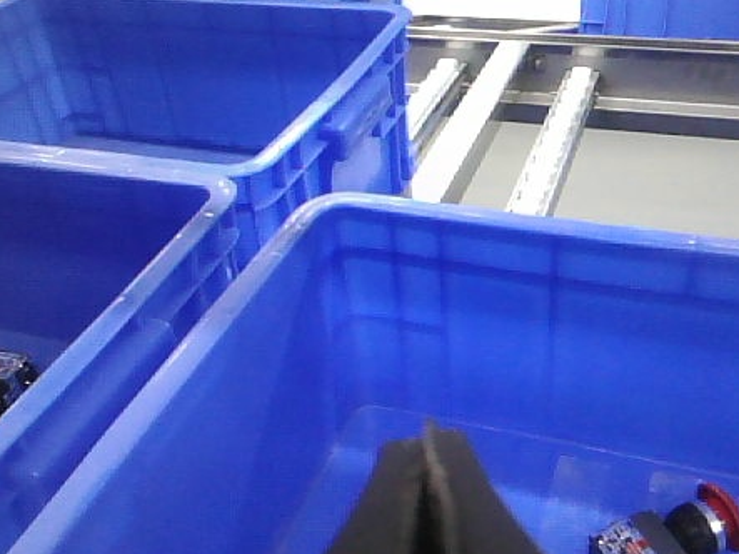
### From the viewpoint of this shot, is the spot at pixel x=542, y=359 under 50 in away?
yes

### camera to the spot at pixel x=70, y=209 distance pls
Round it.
Depth: 22 in.

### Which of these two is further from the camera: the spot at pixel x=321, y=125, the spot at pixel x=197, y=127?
The more distant is the spot at pixel x=197, y=127.

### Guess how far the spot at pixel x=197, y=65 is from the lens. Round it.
33 in, roughly.

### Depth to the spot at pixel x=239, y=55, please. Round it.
Looks like 32 in.

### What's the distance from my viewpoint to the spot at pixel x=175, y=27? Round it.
33 in or so.

